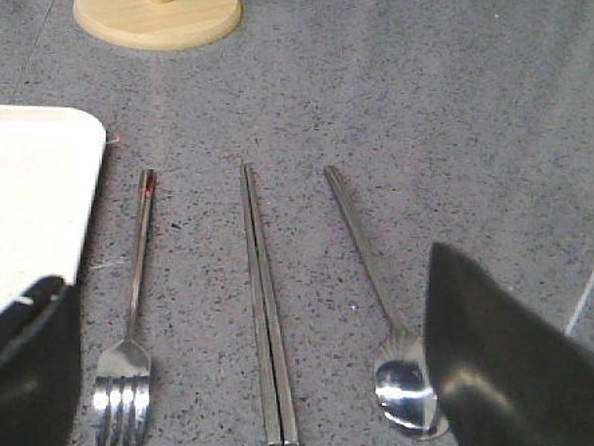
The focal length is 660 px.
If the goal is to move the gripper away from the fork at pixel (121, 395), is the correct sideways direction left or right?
right
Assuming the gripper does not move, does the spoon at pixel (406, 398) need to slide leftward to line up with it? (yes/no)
yes
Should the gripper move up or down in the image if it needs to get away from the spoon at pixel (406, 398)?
up
